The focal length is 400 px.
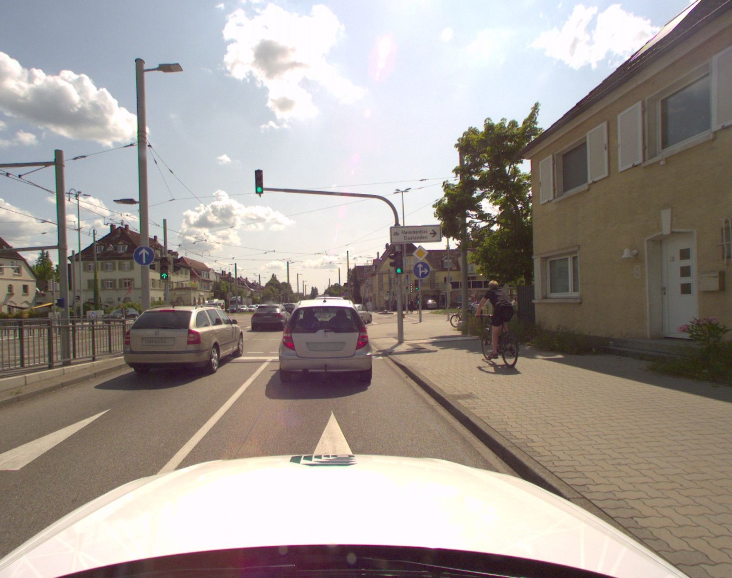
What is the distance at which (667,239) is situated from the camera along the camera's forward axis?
9402 millimetres

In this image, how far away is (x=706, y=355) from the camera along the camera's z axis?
7.17 meters

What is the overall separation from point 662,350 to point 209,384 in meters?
8.81

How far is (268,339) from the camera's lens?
15828 millimetres

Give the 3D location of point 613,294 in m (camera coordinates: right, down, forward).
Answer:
(5.86, 0.17, 10.46)

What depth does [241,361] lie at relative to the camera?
31.7ft

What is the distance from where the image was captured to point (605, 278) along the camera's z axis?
35.1 feet

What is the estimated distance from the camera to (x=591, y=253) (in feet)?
36.6

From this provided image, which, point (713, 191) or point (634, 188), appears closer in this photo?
point (713, 191)

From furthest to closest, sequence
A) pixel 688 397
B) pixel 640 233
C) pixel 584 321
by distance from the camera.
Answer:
pixel 584 321, pixel 640 233, pixel 688 397

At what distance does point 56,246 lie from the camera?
24.8ft

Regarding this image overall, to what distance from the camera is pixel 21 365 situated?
7461 millimetres

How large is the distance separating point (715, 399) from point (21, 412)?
9.05m

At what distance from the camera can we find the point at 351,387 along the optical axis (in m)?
6.84

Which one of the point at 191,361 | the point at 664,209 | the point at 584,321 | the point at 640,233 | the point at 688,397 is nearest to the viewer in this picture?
the point at 688,397

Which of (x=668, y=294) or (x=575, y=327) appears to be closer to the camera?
(x=668, y=294)

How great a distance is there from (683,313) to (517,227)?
792 cm

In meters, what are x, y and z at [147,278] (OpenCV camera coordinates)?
(-37.60, -1.67, 63.38)

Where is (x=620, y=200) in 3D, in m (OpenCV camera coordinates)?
(5.81, -2.00, 10.21)

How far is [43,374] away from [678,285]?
41.9ft

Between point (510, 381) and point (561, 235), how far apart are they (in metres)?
7.12

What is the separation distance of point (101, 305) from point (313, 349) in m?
70.6

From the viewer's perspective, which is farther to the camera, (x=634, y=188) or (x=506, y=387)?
(x=634, y=188)
